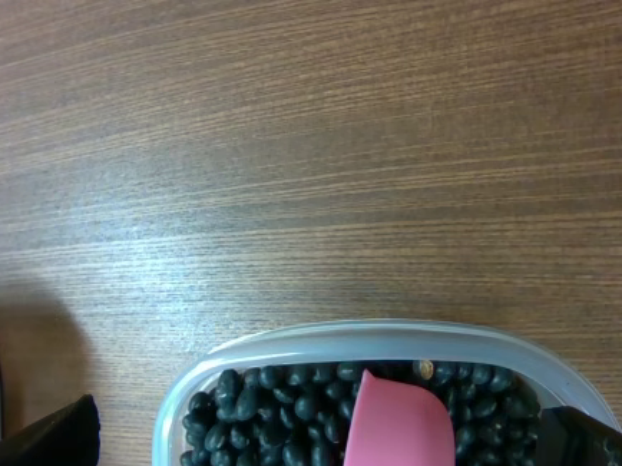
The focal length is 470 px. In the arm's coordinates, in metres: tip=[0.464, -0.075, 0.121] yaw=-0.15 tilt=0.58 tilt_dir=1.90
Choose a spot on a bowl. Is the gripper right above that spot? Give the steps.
Bowl: at (389, 339)
Going straight down, the gripper lands at: (384, 374)
Offset right in the picture ~ 0.004 m
Offset up in the picture ~ 0.013 m
Picture right, in the arm's axes = (cos(yaw), sin(yaw)) = (cos(-0.15), sin(-0.15)) = (0.989, -0.149)
Picture up, in the arm's axes = (-sin(yaw), cos(yaw)) = (0.149, 0.989)
Move = offset right * picture right + offset up * picture up = 0.004 * (0.989, -0.149) + 0.013 * (0.149, 0.989) = (0.006, 0.012) m
New position = tip + move = (0.464, -0.075) + (0.006, 0.012) = (0.470, -0.063) m
Distance to move = sqrt(0.006**2 + 0.012**2) = 0.013 m
Lined up (within 0.02 m)? 0.013 < 0.02, so yes
